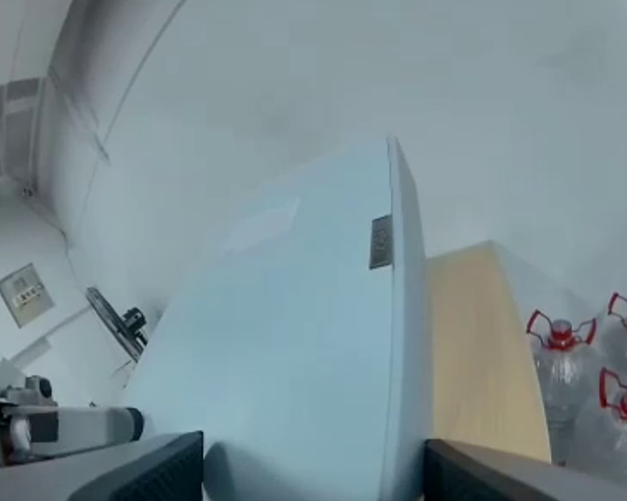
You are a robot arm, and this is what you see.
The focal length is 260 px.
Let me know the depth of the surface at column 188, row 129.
124 centimeters
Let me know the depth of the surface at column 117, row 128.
149 centimeters
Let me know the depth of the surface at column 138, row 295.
210 centimeters
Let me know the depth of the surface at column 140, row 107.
134 centimeters
